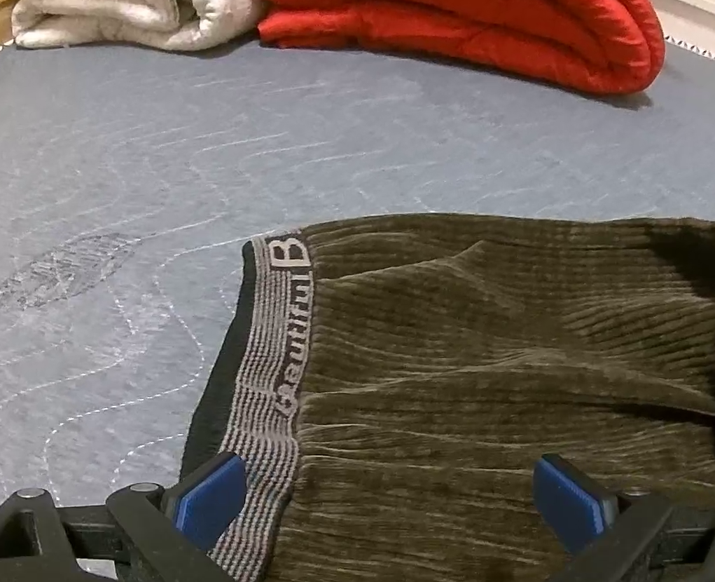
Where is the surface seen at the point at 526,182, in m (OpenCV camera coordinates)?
(0.150, -0.100, 0.444)

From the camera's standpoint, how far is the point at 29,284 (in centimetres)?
33.3

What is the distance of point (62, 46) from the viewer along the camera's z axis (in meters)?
0.733

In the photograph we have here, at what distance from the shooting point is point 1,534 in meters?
0.072

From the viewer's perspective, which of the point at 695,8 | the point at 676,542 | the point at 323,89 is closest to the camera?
the point at 676,542

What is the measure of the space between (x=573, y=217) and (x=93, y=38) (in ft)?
2.586

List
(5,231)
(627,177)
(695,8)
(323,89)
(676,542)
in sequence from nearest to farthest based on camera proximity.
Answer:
(676,542)
(5,231)
(627,177)
(323,89)
(695,8)

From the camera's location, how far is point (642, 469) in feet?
0.728

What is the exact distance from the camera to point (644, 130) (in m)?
0.563

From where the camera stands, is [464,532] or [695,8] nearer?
[464,532]

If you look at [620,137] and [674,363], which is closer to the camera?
[674,363]

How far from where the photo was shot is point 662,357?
25.4 cm

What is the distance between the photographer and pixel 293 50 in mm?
668

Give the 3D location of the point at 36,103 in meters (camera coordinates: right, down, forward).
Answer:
(-0.434, -0.259, 0.569)

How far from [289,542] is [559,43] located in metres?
0.640

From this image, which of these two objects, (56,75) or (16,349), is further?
(56,75)

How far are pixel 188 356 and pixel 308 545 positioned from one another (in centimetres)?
14.0

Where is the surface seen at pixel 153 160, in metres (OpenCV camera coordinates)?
(-0.191, -0.123, 0.451)

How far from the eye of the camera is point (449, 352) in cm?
27.7

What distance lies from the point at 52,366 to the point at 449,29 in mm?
590

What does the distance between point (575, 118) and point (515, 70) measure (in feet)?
0.402

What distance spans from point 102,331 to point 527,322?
0.262 metres

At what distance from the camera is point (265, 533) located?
0.650ft
